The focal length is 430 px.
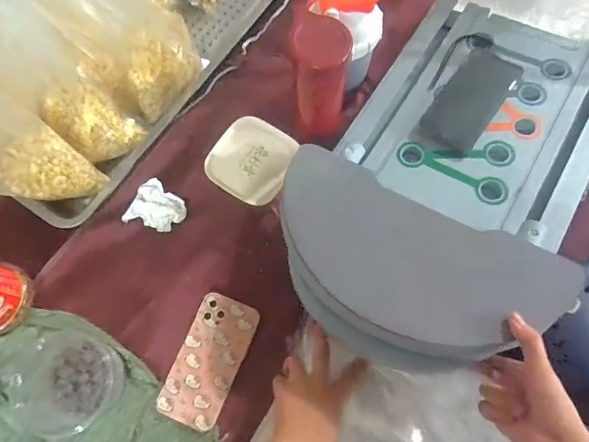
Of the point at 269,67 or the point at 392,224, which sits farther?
the point at 269,67

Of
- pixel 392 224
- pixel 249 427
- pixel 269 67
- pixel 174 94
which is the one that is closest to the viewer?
pixel 392 224

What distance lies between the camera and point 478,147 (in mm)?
539

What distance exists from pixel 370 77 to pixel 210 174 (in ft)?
0.947

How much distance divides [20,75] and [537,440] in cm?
70.0

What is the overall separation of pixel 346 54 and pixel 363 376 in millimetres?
384

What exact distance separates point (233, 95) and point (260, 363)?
1.294 feet

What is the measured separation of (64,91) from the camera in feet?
1.828

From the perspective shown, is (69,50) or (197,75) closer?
(69,50)

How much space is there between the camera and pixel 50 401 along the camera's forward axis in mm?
534

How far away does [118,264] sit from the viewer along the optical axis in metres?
0.605

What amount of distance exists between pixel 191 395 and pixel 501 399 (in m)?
0.361

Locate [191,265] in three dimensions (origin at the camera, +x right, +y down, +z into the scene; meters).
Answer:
(-0.144, 0.063, 0.608)

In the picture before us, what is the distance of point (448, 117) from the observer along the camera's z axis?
55.4 cm

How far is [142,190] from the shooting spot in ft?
2.000

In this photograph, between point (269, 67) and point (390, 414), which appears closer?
point (390, 414)

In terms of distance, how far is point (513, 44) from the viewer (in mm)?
594

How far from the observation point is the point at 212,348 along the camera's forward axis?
1.841 feet

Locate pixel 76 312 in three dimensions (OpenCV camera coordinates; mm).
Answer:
(-289, 121, 582)

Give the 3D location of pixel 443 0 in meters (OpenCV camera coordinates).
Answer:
(0.224, -0.331, 0.640)

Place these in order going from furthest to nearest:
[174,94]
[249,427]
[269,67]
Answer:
1. [269,67]
2. [174,94]
3. [249,427]

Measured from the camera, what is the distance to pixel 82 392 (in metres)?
0.538

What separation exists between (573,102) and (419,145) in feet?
0.680
